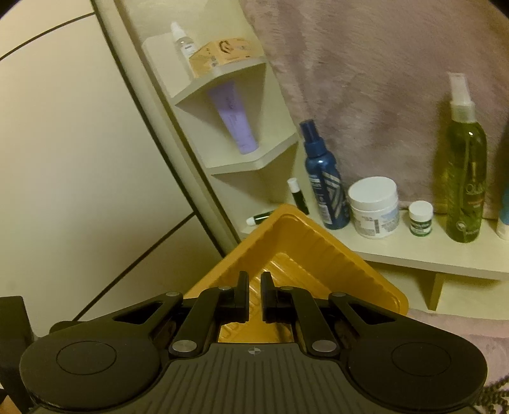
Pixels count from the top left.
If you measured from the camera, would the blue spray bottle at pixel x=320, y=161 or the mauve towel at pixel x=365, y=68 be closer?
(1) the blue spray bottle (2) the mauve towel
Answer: 2
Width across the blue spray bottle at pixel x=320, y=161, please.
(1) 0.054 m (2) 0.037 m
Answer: 2
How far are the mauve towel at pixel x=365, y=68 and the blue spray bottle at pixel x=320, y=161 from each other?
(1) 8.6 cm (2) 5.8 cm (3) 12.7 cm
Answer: 3
